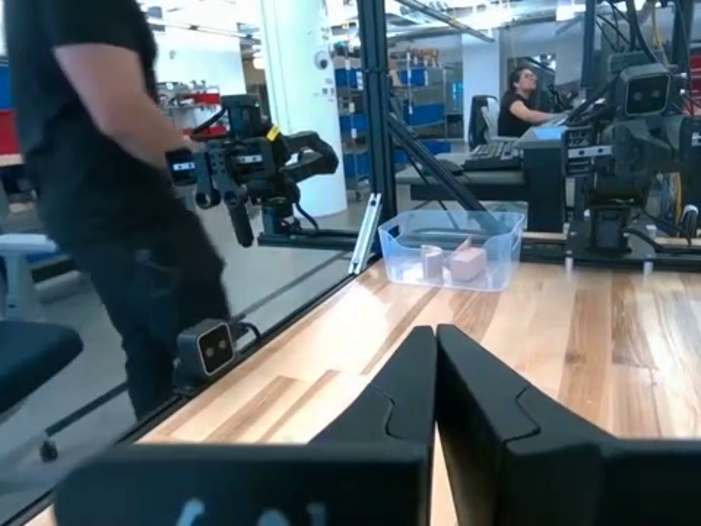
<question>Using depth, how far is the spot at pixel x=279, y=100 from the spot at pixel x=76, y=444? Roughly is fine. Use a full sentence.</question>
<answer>The Euclidean distance from the spot at pixel x=279, y=100 to the spot at pixel x=76, y=444 measures 11 feet.</answer>
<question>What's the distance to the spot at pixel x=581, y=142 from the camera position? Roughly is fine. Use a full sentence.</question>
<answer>The estimated depth of the spot at pixel x=581, y=142 from the camera is 2 feet.</answer>
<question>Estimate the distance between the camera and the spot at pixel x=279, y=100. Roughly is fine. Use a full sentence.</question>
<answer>The camera sees the spot at pixel x=279, y=100 at a depth of 14 feet.</answer>
